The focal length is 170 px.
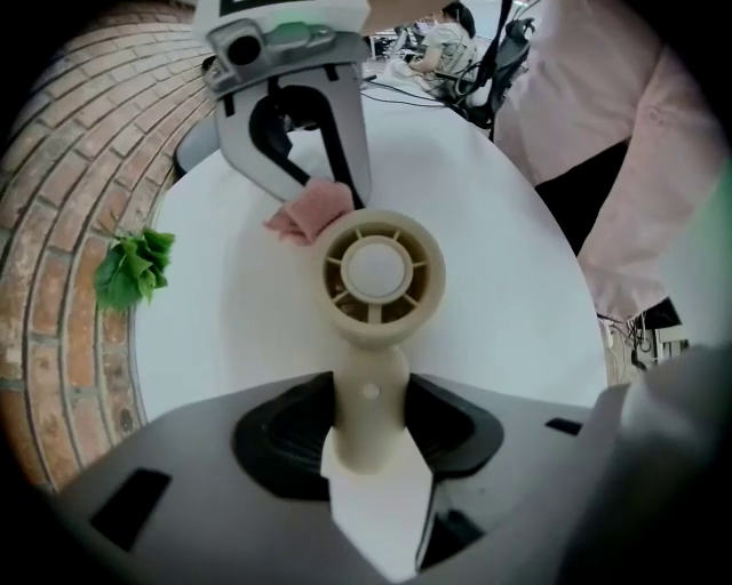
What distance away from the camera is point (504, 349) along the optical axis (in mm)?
105

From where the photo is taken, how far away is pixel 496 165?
0.479 feet

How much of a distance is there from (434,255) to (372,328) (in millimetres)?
47

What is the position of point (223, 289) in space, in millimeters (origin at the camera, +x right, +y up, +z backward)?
(-135, 1, -135)

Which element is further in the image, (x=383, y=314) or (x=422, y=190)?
(x=422, y=190)

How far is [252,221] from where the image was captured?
0.493 ft

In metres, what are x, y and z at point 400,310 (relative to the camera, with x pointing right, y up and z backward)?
(0.016, -0.009, -0.081)

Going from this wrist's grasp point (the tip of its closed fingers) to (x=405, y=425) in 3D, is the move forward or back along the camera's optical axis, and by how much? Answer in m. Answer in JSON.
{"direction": "back", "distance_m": 0.031}

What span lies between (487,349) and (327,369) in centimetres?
11.6

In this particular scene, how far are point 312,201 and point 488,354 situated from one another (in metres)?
0.154

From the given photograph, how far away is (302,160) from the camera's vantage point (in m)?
0.166

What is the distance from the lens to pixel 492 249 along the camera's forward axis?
0.123m

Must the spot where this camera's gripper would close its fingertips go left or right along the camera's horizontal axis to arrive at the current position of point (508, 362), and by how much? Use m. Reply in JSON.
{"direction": "right", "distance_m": 0.098}

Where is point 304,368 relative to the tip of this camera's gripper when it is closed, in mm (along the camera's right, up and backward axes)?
(-53, -3, -5)

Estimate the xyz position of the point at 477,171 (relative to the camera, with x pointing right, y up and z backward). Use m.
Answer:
(0.119, 0.128, -0.144)

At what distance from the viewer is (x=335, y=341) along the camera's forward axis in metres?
0.117

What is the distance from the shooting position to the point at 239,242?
146 mm

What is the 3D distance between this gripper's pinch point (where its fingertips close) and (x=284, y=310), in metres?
0.083

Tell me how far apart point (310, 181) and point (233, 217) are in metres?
0.135

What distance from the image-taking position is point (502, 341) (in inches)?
4.20

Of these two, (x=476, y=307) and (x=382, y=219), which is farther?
(x=476, y=307)

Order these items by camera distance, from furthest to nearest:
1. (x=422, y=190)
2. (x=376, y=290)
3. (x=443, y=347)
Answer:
(x=422, y=190), (x=443, y=347), (x=376, y=290)

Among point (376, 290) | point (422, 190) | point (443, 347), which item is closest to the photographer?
point (376, 290)

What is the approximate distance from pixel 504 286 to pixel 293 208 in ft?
0.527

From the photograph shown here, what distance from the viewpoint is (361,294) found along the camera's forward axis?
0.078 meters

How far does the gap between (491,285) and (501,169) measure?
0.496ft

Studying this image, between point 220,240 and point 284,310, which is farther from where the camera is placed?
point 220,240
